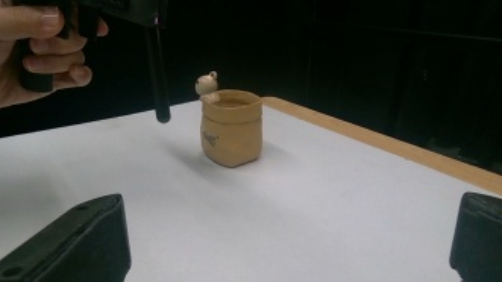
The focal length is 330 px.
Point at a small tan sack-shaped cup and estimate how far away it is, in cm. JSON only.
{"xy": [231, 129], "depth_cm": 38.8}
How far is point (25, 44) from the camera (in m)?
0.275
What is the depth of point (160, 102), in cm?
27.1
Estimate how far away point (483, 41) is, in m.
0.968
